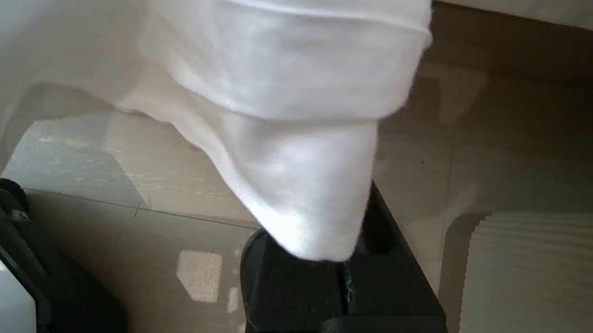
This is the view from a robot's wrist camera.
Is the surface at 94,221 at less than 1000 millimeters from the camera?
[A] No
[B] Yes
[B]
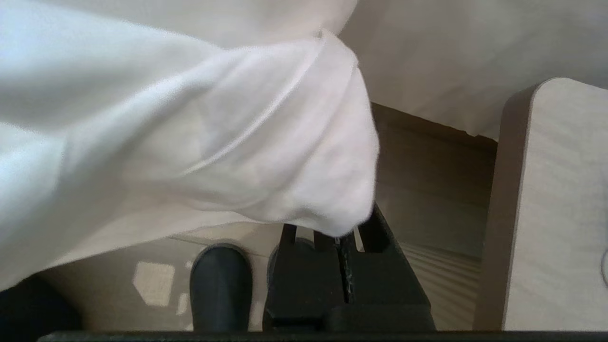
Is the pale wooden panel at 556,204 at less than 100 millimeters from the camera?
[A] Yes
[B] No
[B]
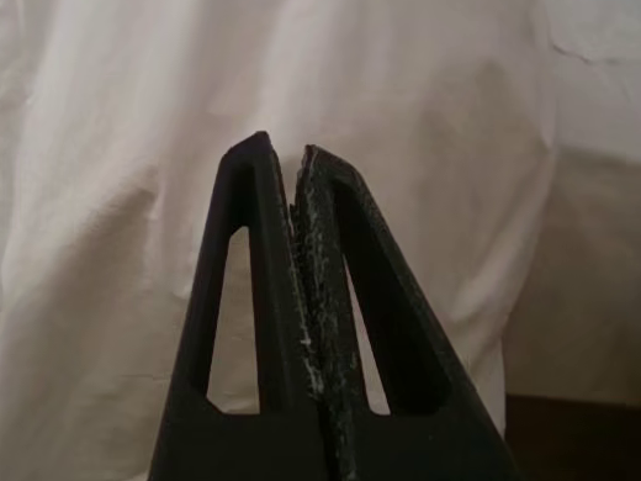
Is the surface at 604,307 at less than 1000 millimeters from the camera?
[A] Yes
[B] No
[A]
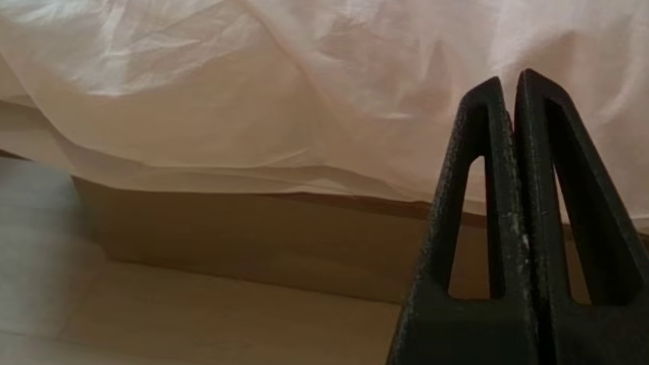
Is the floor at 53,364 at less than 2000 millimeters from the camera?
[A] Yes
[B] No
[A]
